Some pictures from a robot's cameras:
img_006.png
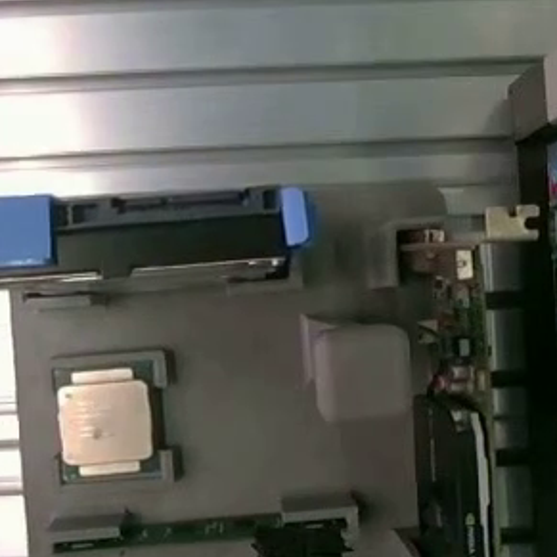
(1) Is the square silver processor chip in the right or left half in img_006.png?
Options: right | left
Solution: left
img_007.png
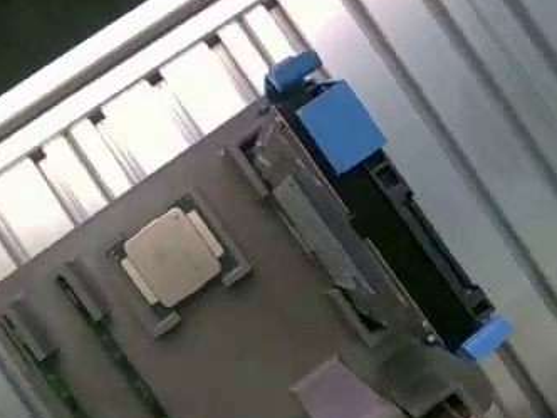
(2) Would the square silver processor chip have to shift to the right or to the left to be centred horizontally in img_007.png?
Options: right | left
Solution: right
